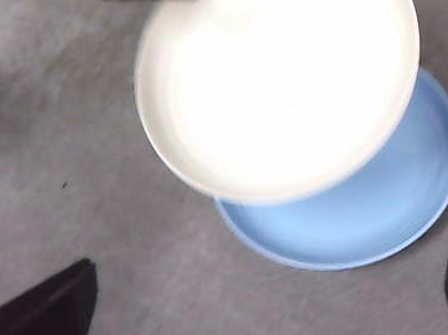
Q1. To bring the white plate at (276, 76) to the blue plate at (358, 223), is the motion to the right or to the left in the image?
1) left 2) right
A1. 2)

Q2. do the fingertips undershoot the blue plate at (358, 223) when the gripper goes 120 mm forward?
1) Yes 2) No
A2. 1)

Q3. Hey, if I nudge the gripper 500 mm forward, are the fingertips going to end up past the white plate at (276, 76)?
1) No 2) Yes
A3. 2)

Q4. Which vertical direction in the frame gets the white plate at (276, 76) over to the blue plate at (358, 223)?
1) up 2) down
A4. 2)

